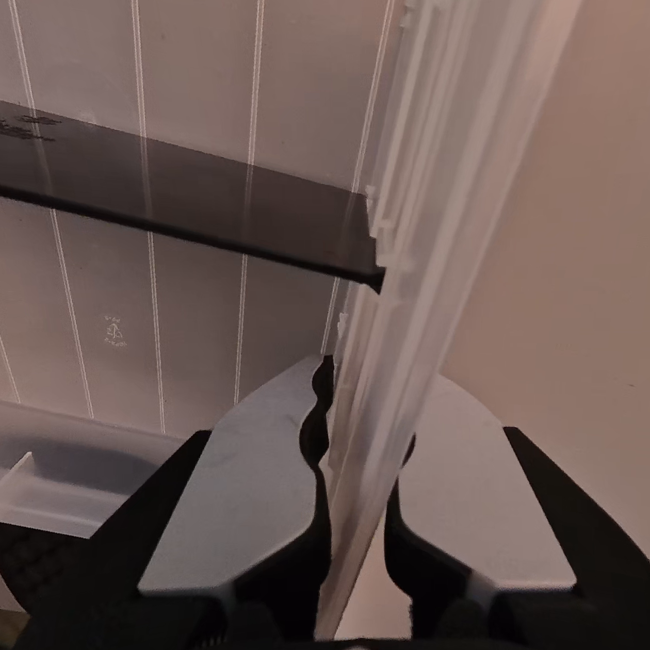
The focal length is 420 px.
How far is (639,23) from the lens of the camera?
117mm

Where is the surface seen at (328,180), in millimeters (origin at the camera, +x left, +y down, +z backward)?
(-3, -45, -146)

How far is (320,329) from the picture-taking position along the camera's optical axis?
17.0 centimetres

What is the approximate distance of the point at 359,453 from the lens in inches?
3.51

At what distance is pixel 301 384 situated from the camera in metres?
0.111

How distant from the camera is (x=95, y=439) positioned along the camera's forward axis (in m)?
0.211

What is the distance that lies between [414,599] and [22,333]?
197 mm

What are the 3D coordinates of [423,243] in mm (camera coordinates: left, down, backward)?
(-16, -12, -66)

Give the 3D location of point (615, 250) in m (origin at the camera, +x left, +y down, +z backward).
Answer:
(-0.103, -0.025, -0.141)

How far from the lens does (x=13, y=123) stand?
0.134m

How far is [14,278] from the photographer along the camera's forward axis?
182 millimetres

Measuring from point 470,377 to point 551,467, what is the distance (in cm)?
9.5

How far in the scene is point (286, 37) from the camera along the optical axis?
13.3 centimetres

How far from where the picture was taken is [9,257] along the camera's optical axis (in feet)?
0.583
